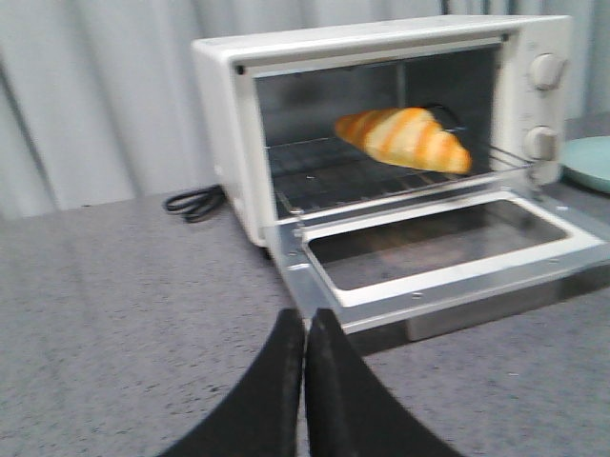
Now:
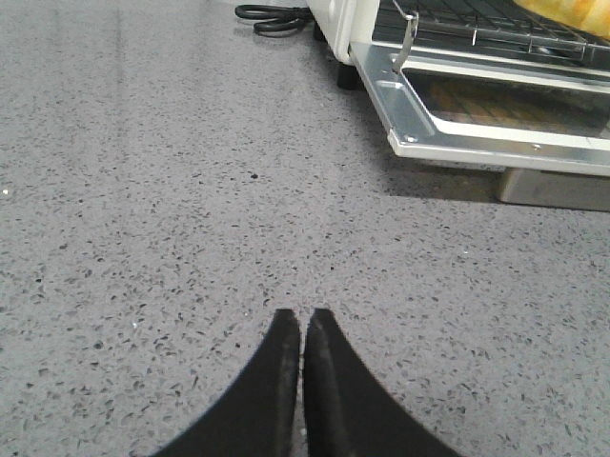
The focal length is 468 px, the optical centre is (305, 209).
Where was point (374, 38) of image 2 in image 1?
[277, 217]
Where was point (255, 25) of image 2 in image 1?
[183, 215]
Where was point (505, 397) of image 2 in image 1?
out of view
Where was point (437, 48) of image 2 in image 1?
[329, 210]
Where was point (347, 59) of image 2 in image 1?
[261, 243]
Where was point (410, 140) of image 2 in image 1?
hidden
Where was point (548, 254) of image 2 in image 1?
[454, 384]
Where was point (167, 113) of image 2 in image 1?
[123, 351]
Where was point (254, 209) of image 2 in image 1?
hidden
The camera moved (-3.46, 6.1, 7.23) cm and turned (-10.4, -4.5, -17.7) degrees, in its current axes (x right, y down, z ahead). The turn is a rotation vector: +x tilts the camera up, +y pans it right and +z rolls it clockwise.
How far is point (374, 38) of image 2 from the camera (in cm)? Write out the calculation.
Match in image 1: (277, 217)
Lens distortion: small
With the camera's turn undone = (277, 217) rotated by (10.4, 4.5, 17.7) degrees = (325, 129)
Parallax in y = 129 - 38 = 91 px
Pixels from centre = 129 - 209 = -80 px
Depth = (focal length × move down - pixels from centre × move ahead) / parallax = (468 × 6.1 - (-80) × 7.23) / 91 = (2854.8 - (-578.4)) / 91 = 3433.2 / 91 = 37.7 cm
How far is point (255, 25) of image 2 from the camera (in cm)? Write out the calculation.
Match in image 1: (183, 215)
Lens distortion: small
With the camera's turn undone = (183, 215) rotated by (10.4, 4.5, 17.7) degrees = (236, 99)
Parallax in y = 99 - 25 = 74 px
Pixels from centre = 99 - 209 = -110 px
Depth = (focal length × move down - pixels from centre × move ahead) / parallax = (468 × 6.1 - (-110) × 7.23) / 74 = (2854.8 - (-795.3)) / 74 = 3650.1 / 74 = 49.3 cm
